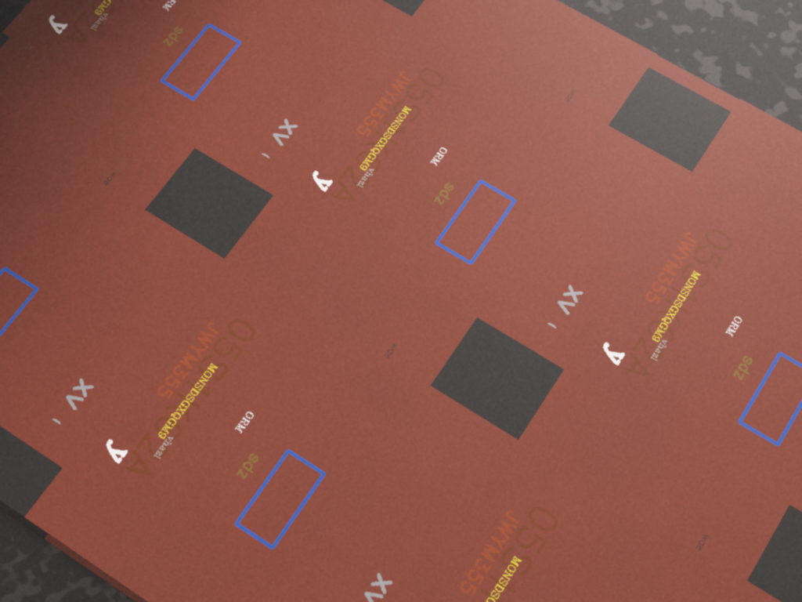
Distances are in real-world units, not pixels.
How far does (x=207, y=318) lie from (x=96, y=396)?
0.094 feet

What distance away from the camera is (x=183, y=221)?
1.053 ft

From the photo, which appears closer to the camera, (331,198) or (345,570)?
(345,570)

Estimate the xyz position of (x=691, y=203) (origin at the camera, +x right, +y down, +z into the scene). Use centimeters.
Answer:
(6.6, -2.2, 32.4)

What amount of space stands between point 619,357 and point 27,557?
135mm

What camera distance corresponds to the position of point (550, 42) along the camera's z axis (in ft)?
1.116

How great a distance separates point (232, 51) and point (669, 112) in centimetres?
10.3

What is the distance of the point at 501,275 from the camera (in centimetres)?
31.6

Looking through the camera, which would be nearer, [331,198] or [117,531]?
[117,531]

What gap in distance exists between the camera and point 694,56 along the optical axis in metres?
0.362

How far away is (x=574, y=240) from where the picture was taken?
0.320m

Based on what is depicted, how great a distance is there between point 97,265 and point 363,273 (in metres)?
0.059

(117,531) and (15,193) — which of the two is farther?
(15,193)

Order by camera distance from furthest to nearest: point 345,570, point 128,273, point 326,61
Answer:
point 326,61 → point 128,273 → point 345,570

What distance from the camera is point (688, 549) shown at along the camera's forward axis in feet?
0.960

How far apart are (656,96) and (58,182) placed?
0.455ft

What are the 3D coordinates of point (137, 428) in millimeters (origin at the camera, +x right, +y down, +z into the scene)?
(-55, 27, 302)

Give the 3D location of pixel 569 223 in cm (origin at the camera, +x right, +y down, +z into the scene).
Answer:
(3.8, -1.7, 32.1)

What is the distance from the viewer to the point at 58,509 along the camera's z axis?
0.968 feet

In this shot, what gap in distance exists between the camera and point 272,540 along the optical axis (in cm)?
29.3

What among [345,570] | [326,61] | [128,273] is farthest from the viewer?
[326,61]

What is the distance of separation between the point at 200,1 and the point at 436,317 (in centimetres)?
9.9

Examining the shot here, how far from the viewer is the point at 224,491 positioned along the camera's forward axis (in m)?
0.297
